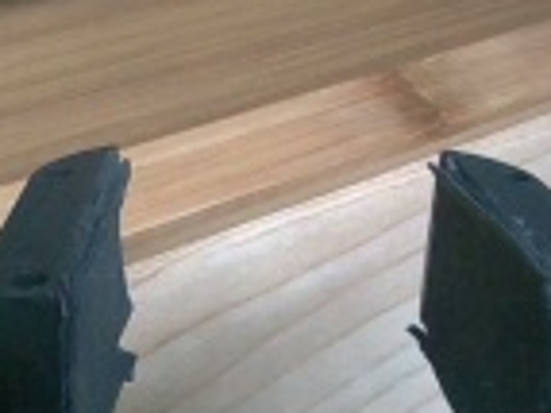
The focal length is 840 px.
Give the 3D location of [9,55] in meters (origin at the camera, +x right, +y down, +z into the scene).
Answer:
(-0.061, -0.035, 0.188)

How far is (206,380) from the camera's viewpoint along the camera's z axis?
151 mm

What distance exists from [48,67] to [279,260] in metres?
0.070

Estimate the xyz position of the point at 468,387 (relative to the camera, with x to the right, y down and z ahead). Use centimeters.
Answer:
(2.1, 2.0, 9.5)

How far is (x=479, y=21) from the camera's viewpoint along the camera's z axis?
0.733 ft

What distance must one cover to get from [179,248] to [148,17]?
67mm

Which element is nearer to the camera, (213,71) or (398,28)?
(213,71)

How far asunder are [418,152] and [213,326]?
6.2 cm

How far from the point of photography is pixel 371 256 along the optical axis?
17.4cm

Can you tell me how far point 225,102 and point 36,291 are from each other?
120mm

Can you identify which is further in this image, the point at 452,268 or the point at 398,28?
the point at 398,28

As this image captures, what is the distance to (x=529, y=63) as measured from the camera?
8.13 inches

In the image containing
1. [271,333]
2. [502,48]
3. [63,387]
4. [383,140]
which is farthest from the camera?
[502,48]

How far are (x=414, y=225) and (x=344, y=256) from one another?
0.061 ft

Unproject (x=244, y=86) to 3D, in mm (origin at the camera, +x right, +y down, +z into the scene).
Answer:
(-8, -28, 194)

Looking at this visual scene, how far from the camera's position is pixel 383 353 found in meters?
0.160

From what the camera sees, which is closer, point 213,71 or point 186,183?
point 186,183

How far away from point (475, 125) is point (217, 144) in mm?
61

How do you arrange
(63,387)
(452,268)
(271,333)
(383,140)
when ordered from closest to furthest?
(63,387), (452,268), (271,333), (383,140)

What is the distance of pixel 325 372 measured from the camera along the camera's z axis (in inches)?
6.14

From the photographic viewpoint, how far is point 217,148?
173 mm

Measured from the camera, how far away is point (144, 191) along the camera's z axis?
16.4 centimetres

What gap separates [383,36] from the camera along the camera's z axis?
214mm
